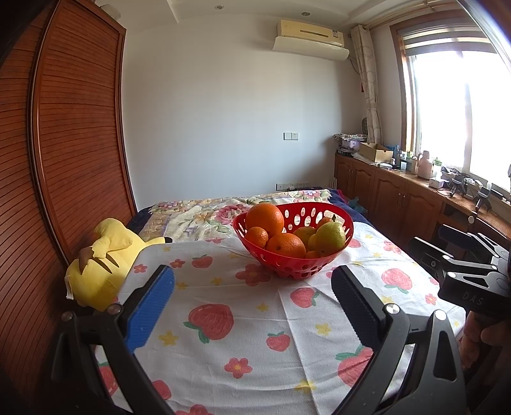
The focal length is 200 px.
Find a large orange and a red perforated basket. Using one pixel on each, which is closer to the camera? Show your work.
Large orange: at (267, 216), depth: about 38.3 cm
Red perforated basket: at (307, 212), depth: about 47.8 cm
Depths: 38.3 < 47.8
Closer: large orange
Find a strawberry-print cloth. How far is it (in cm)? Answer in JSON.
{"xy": [238, 340], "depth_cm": 24.3}
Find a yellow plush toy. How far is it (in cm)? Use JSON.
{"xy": [95, 277], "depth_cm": 40.7}
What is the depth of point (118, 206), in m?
0.973
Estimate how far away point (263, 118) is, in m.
1.962
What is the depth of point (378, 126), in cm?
170.2
